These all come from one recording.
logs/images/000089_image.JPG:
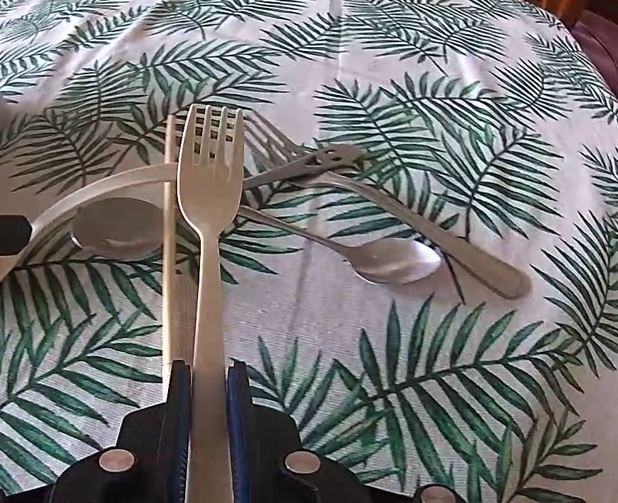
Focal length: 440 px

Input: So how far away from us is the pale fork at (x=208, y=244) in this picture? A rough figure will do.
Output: Estimated at 15cm.
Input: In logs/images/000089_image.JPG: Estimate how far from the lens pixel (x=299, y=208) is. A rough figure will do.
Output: Approximately 23cm.
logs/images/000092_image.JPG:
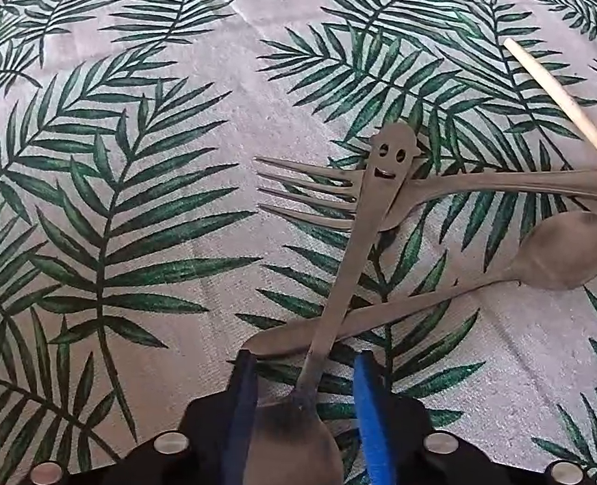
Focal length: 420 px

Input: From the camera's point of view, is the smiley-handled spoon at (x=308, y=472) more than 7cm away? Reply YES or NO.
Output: YES.
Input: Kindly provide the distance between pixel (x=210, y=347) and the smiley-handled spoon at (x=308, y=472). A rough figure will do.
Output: Somewhere around 5cm.
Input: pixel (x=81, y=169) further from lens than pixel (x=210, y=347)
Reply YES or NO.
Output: YES.
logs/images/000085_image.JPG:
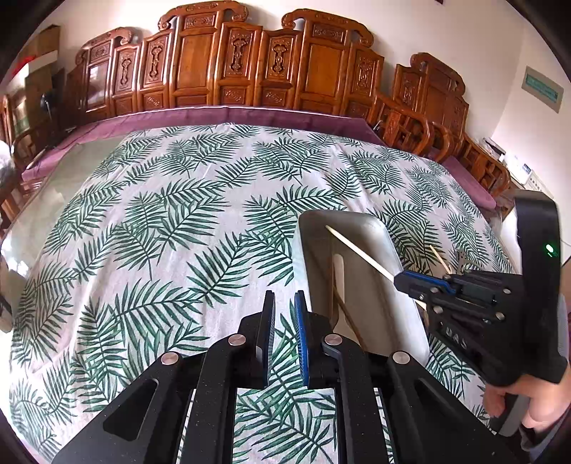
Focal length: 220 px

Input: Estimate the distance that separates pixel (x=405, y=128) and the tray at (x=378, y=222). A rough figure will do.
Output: ~81cm
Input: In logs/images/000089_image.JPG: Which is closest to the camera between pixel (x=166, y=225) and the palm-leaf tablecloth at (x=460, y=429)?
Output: The nearer one is the palm-leaf tablecloth at (x=460, y=429).
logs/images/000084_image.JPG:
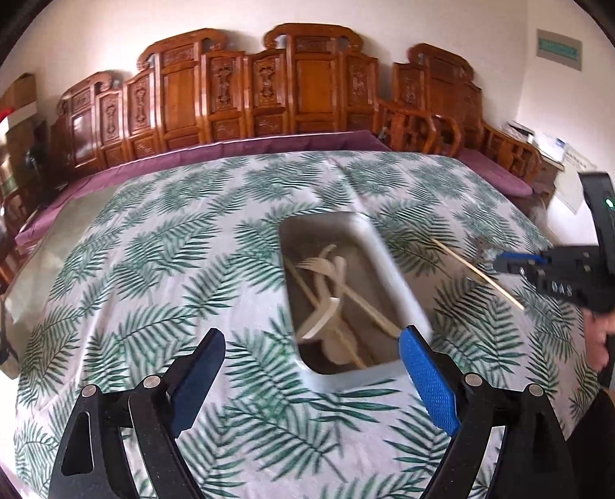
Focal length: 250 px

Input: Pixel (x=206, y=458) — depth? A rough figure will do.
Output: Around 14cm.
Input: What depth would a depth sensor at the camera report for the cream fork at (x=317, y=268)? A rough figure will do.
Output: Its depth is about 28cm.
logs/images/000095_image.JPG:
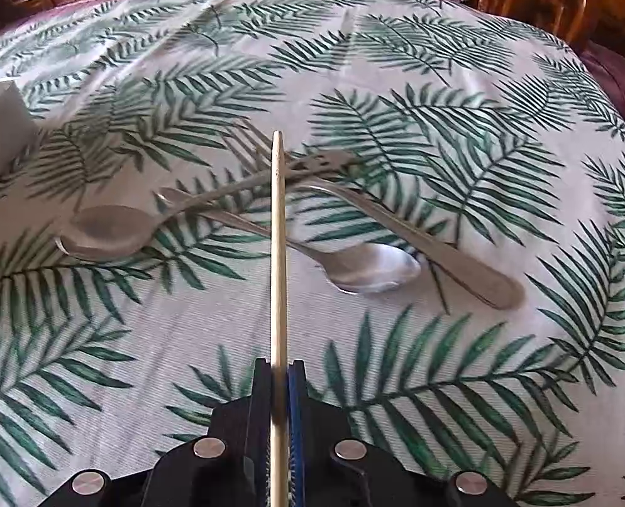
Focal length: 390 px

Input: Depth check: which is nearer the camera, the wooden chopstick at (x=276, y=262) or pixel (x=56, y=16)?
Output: That would be the wooden chopstick at (x=276, y=262).
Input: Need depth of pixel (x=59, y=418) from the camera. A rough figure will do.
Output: Close to 13cm.
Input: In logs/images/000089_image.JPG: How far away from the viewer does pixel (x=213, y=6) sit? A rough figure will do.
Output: About 39cm from the camera.
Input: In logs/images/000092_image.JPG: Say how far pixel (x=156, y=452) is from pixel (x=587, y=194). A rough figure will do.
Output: ~19cm
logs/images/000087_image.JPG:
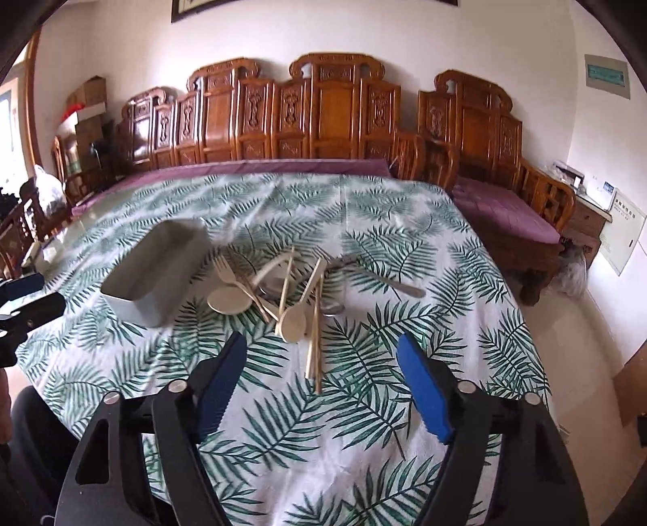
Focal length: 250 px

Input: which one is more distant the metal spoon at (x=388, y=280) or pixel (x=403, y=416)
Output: Farther: the metal spoon at (x=388, y=280)
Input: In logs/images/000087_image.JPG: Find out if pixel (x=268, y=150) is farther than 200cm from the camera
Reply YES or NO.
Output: NO.
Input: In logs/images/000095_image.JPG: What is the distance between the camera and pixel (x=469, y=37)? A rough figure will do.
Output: 37cm or so.
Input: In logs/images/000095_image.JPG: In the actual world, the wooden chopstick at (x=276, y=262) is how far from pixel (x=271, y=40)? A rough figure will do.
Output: About 28cm apart.
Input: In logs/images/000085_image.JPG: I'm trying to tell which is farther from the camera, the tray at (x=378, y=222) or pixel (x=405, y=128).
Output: Farther: pixel (x=405, y=128)
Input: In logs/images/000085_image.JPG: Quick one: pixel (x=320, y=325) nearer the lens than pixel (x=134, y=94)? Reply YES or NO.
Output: YES.
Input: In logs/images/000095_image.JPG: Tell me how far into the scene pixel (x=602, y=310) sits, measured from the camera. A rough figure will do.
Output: I'd estimate 16cm.
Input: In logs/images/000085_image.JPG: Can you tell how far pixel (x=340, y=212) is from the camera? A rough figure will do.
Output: It's 28cm away.
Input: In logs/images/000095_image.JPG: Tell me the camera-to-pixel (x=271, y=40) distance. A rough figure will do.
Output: 34cm, roughly.
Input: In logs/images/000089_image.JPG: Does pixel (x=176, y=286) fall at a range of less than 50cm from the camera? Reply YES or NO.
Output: YES.
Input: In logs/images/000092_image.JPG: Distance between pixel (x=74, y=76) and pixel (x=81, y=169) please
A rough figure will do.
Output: Around 7cm, point to point.
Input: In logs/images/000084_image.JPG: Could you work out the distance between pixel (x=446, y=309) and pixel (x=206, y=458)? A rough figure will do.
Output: It's about 31cm.
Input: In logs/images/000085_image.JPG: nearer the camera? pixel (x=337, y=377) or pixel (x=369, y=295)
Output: Closer: pixel (x=337, y=377)
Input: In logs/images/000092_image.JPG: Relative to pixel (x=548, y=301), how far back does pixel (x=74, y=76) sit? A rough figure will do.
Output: The gap is 6cm.
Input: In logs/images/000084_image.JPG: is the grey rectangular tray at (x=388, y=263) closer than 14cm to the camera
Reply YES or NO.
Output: NO.
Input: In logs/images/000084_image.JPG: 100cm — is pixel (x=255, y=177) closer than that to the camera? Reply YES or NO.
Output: YES.
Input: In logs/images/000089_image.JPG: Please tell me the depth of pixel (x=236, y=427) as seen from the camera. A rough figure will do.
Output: Pixel (x=236, y=427) sits about 9cm away.
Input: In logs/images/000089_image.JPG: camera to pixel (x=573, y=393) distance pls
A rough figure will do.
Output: Around 17cm.
